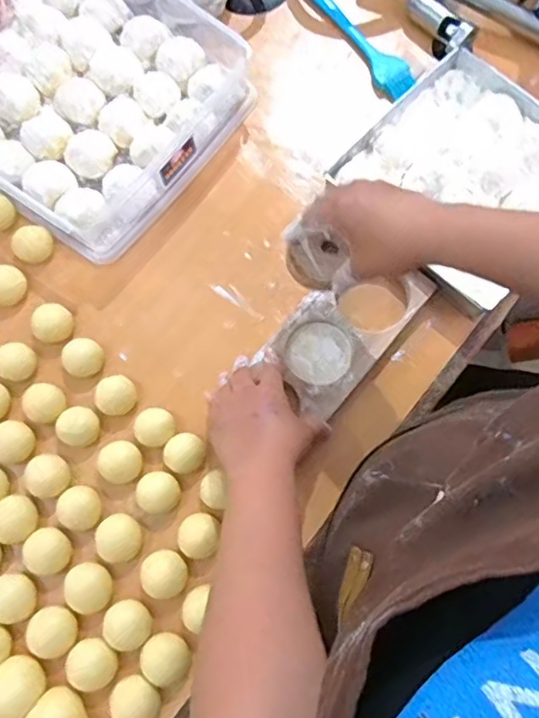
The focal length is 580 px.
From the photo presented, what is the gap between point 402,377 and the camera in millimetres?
593

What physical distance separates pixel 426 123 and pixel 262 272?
255mm

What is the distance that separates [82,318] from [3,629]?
0.308 m

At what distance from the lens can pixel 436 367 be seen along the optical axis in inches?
23.16

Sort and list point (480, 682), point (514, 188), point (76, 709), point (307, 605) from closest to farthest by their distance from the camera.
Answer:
1. point (480, 682)
2. point (307, 605)
3. point (76, 709)
4. point (514, 188)

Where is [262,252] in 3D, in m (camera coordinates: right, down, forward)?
(-0.005, -0.115, 0.636)

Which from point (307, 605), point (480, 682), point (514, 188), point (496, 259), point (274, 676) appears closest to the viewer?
point (480, 682)

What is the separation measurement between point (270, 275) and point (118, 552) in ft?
1.052

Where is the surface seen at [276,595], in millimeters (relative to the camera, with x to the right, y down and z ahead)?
(5, 148, 352)

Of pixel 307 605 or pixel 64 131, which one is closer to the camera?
pixel 307 605

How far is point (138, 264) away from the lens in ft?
2.094

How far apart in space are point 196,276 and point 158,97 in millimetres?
214

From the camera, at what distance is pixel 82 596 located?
538 millimetres

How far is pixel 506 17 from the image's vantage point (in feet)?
2.210

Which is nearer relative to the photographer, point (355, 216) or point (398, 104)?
point (355, 216)

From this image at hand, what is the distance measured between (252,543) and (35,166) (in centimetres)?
48.8

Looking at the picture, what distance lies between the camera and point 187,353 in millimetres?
608

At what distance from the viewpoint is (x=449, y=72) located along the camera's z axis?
0.681 meters

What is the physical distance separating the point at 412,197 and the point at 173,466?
330mm

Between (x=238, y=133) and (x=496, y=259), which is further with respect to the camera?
(x=238, y=133)

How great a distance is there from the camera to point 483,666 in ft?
0.548

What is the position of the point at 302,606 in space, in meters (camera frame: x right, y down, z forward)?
(0.022, 0.159, 0.359)

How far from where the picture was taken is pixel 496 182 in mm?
616
